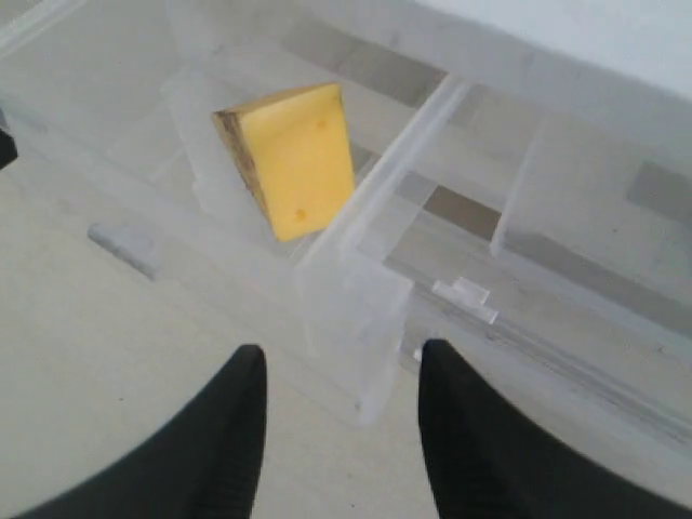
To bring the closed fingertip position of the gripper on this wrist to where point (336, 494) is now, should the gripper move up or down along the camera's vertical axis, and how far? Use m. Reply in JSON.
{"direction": "down", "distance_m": 0.106}

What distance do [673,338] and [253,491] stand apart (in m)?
0.154

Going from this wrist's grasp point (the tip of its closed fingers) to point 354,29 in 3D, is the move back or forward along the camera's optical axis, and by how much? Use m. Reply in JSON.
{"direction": "forward", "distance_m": 0.030}

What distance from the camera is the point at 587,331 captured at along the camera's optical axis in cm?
21.4

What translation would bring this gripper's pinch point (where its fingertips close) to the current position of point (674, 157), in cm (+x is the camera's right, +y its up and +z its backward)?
(7.7, 5.0, -0.5)

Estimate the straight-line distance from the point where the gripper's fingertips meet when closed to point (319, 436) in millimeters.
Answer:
201

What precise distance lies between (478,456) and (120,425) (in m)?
0.291

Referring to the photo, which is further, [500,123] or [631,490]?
[500,123]

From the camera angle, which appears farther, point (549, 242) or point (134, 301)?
point (134, 301)

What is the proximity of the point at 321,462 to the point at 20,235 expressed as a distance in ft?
0.901

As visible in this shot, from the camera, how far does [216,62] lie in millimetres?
240

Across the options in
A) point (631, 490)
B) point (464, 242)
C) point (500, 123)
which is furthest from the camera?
point (464, 242)

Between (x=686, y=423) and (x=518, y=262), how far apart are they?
0.102 m

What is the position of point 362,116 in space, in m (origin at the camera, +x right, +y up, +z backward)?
(0.008, 0.049, -0.217)

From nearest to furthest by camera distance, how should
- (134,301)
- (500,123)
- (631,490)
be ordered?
(631,490) → (500,123) → (134,301)

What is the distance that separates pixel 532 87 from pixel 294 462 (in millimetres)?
243

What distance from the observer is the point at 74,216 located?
0.400 m

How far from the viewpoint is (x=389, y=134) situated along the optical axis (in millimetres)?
212

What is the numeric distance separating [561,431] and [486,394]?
0.223 metres

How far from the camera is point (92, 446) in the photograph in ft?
1.009

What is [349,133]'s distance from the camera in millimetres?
223

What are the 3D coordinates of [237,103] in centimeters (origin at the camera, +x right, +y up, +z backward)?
(-5.0, 6.2, -24.8)

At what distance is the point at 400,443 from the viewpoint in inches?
11.77

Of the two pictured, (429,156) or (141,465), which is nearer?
(141,465)

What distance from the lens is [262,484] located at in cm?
29.1

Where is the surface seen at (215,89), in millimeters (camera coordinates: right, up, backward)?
(-61, 70, -253)

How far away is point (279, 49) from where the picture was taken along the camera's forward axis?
0.710 ft
